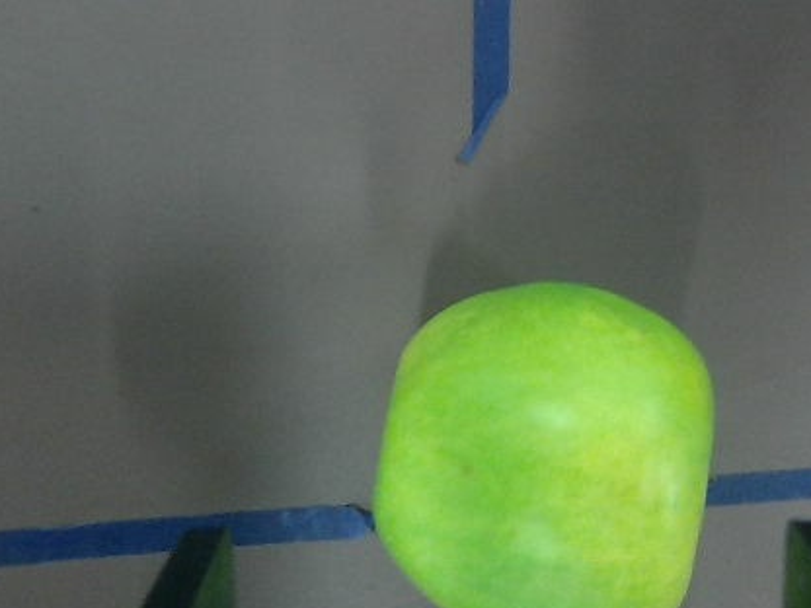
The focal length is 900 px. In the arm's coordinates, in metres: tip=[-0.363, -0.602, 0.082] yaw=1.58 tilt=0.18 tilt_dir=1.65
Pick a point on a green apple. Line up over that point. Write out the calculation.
Green apple: pixel (540, 484)
Where the gripper would land: (470, 486)
Gap right in the picture ≈ 0.013 m
Gap up in the picture ≈ 0.002 m
Picture right, in the arm's axes = (cos(yaw), sin(yaw)) = (cos(1.58), sin(1.58)) = (-0.009, 1.000)
Picture up, in the arm's axes = (-sin(yaw), cos(yaw)) = (-1.000, -0.009)
Move = gap right * picture right + gap up * picture up = 0.013 * (-0.009, 1.000) + 0.002 * (-1.000, -0.009) = (-0.002, 0.013) m
Target = tip + move = (-0.363, -0.602) + (-0.002, 0.013) = (-0.365, -0.589) m
Distance to move = sqrt((-0.002)^2 + 0.013^2) = 0.013 m
Lined up before moving (within 0.02 m)? 0.013 < 0.02, so yes
